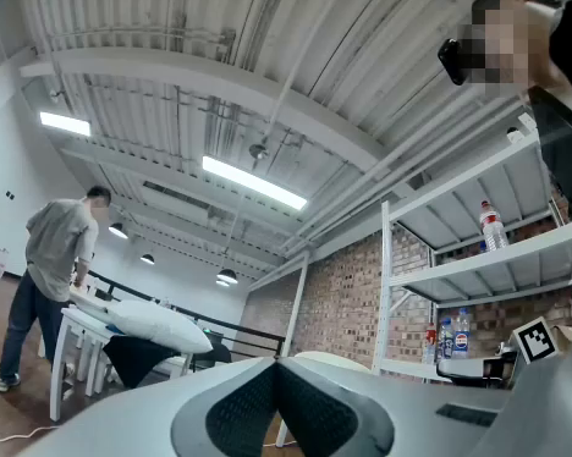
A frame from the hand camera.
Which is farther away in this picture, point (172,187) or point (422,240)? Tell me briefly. Of the pair point (172,187) and point (422,240), the one farther out is point (172,187).
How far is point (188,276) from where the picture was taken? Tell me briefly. The range from the camera to point (188,276) is 5.26 metres.
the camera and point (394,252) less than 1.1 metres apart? Nope
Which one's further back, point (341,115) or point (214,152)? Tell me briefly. For point (341,115) versus point (214,152), the deeper object is point (214,152).
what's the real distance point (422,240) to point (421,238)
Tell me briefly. The segment joining point (422,240) and point (421,238) has a length of 0.02 metres.
